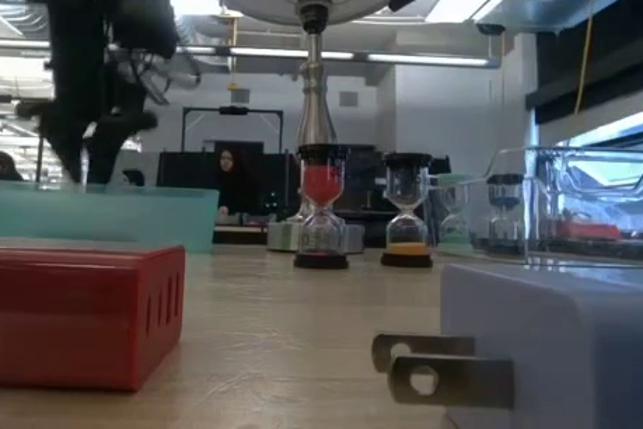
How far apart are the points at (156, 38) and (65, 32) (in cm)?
9.4
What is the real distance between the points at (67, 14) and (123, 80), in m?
0.094
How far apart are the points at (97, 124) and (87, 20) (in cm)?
11.0
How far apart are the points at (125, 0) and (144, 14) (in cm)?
2.7
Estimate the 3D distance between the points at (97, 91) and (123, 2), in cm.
10.2
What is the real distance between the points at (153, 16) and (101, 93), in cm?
10.3
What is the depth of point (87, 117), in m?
0.498
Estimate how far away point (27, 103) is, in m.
0.530
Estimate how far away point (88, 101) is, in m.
0.498
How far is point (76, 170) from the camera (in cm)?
55.3
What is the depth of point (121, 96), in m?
0.531
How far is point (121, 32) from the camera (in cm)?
49.8
